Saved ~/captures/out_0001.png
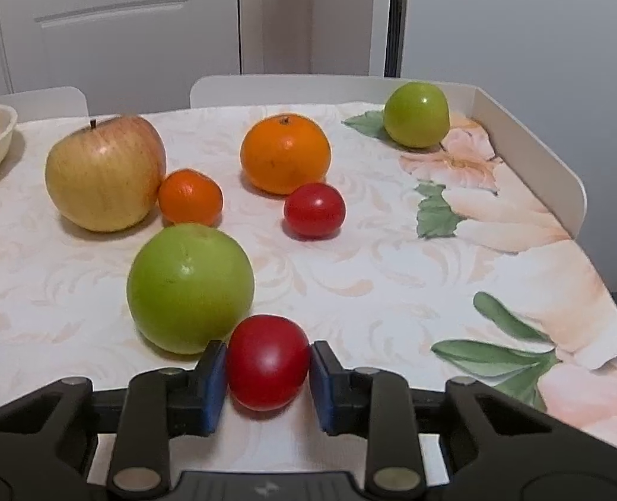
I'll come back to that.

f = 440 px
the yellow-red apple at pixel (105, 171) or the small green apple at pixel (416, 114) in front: yellow-red apple
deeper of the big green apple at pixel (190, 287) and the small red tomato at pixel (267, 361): big green apple
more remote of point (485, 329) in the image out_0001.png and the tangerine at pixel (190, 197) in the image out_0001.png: tangerine at pixel (190, 197) in the image out_0001.png
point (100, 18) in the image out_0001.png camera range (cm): 102.4
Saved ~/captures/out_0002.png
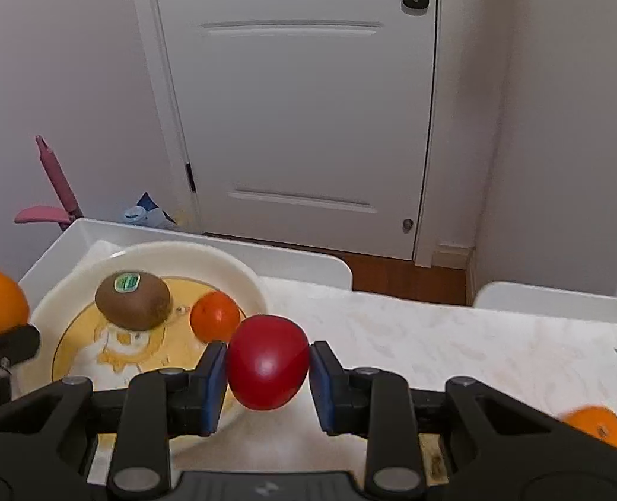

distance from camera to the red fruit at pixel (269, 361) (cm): 12.8
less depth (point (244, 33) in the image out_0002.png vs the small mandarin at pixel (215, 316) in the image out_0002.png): small mandarin at pixel (215, 316) in the image out_0002.png
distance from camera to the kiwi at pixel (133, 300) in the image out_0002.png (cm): 30.9
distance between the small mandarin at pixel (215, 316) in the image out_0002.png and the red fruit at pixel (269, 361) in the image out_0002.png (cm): 18.5
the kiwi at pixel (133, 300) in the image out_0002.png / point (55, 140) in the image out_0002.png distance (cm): 77.3
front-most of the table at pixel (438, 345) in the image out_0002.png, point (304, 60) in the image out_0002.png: table at pixel (438, 345) in the image out_0002.png
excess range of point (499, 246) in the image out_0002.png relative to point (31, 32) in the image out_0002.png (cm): 27.6
